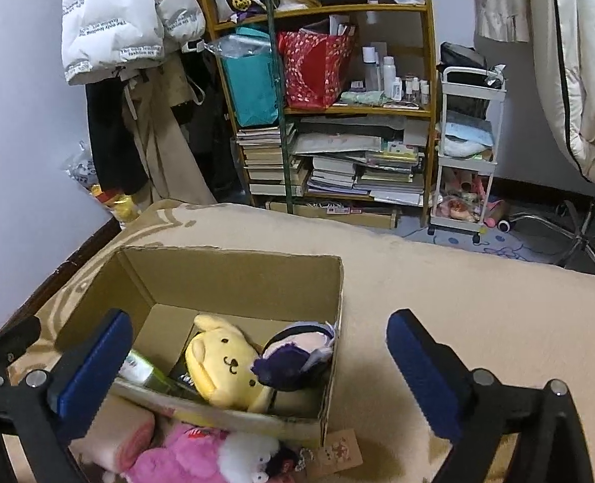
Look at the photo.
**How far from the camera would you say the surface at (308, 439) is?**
About 0.211 meters

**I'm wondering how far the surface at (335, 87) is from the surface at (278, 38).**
About 0.238 meters

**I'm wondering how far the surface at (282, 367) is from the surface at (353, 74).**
About 1.002 meters

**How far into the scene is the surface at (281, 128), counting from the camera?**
About 0.939 meters

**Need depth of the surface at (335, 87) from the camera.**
About 0.893 meters

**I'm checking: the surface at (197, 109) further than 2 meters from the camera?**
No

